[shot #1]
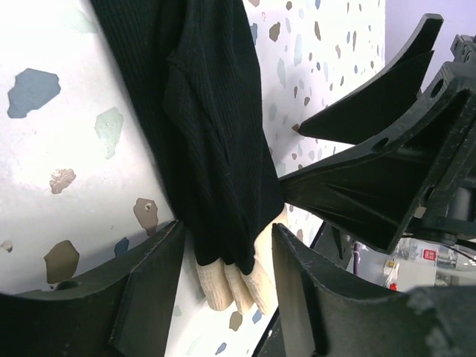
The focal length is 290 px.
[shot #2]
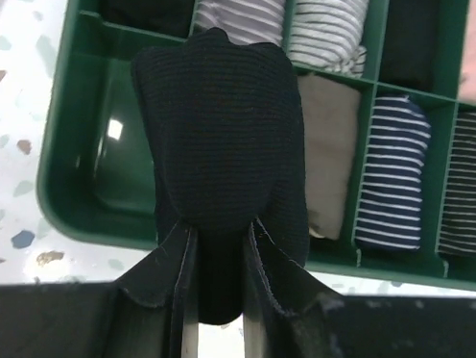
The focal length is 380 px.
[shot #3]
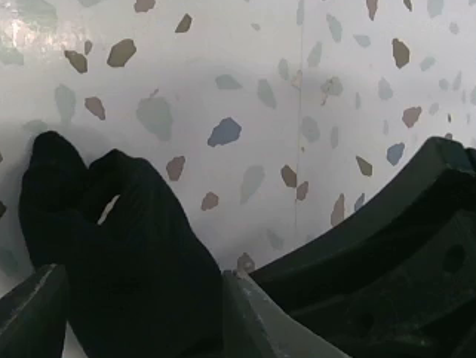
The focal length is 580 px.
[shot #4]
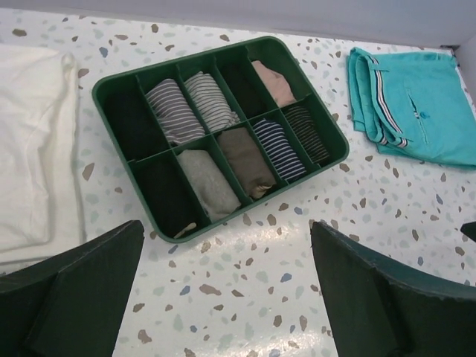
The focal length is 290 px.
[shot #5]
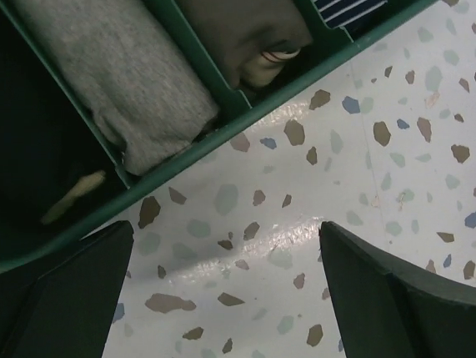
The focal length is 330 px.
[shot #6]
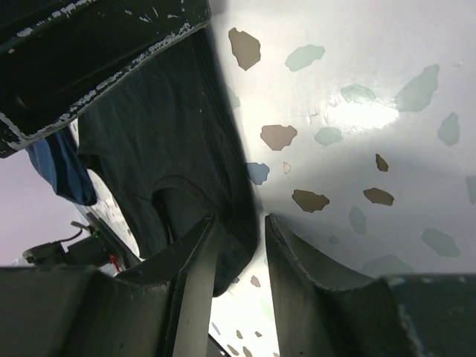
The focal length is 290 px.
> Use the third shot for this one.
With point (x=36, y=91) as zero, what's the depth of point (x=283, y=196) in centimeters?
9.3 centimeters
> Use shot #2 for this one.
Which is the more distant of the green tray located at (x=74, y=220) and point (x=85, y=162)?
point (x=85, y=162)
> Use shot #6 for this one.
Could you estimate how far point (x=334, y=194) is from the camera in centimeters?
11.5 centimeters
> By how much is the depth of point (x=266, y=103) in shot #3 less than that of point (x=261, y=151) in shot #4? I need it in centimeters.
14.9 centimeters
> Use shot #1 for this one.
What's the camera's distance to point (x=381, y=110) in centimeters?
22.3 centimeters
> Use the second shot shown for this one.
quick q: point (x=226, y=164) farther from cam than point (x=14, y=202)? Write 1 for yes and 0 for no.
0
